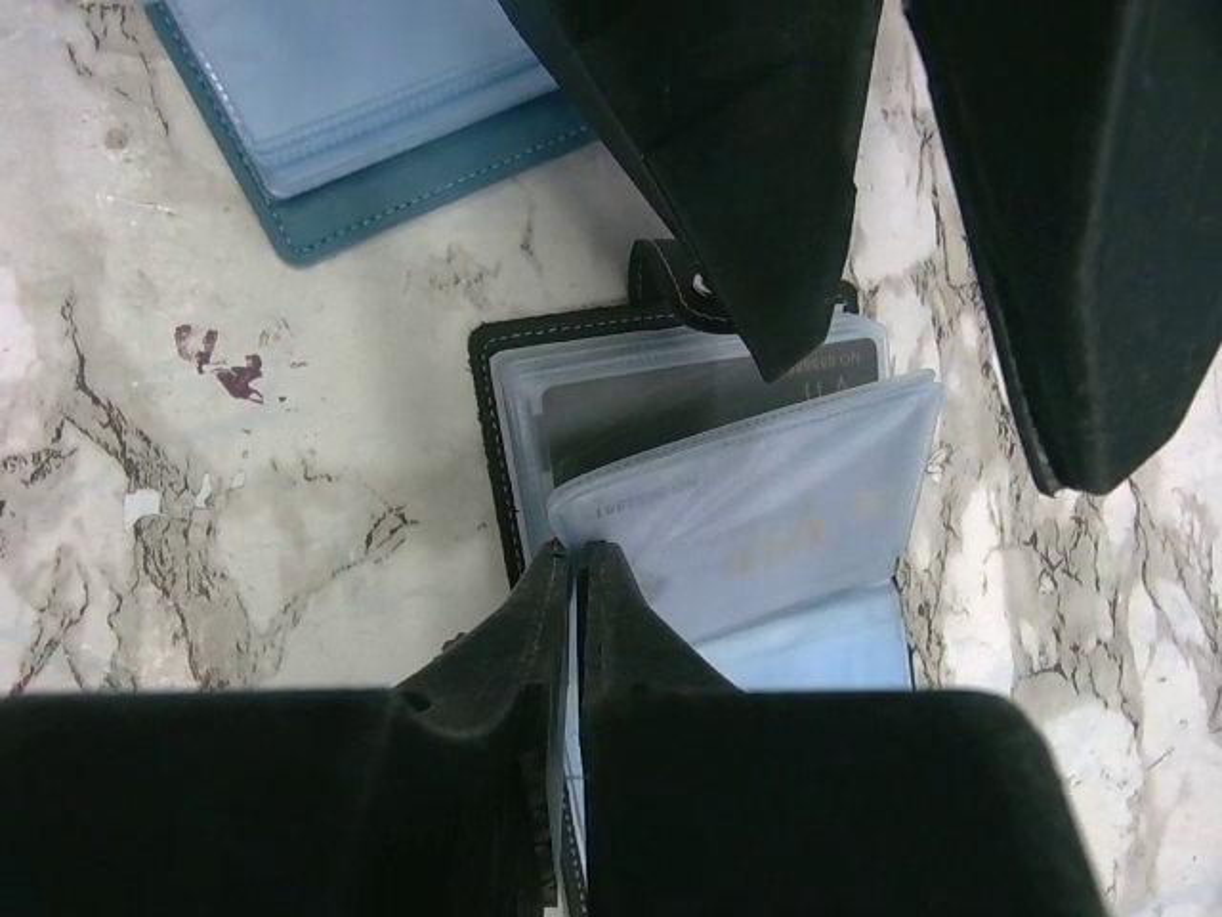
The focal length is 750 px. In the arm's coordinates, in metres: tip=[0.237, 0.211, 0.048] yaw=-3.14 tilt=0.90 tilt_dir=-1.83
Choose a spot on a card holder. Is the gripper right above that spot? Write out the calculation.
Card holder: pixel (510, 134)
Where the gripper would land: (548, 542)
Gap right in the picture ≈ -0.009 m
Gap up in the picture ≈ 0.096 m
Picture right, in the arm's axes = (cos(yaw), sin(yaw)) = (cos(-3.14), sin(-3.14)) = (-1.000, -0.002)
Picture up, in the arm's axes = (-sin(yaw), cos(yaw)) = (0.002, -1.000)
Move = gap right × picture right + gap up × picture up = -0.009 × (-1.000, -0.002) + 0.096 × (0.002, -1.000) = (0.009, -0.096) m
New position = tip + move = (0.237, 0.211) + (0.009, -0.096) = (0.246, 0.115) m
Length of the move = √(0.009² + (-0.096)²) = 0.096 m
Lined up (within 0.02 m)? 0.096 ≥ 0.02, so no
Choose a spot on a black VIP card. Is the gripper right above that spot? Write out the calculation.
Black VIP card: pixel (600, 421)
Where the gripper would land: (548, 542)
Gap right in the picture ≈ 0.008 m
Gap up in the picture ≈ 0.029 m
Picture right, in the arm's axes = (cos(yaw), sin(yaw)) = (cos(-3.14), sin(-3.14)) = (-1.000, -0.002)
Picture up, in the arm's axes = (-sin(yaw), cos(yaw)) = (0.002, -1.000)
Move = gap right × picture right + gap up × picture up = 0.008 × (-1.000, -0.002) + 0.029 × (0.002, -1.000) = (-0.008, -0.029) m
New position = tip + move = (0.237, 0.211) + (-0.008, -0.029) = (0.229, 0.182) m
Length of the move = √((-0.008)² + (-0.029)²) = 0.030 m
Lined up (within 0.02 m)? 0.030 ≥ 0.02, so no
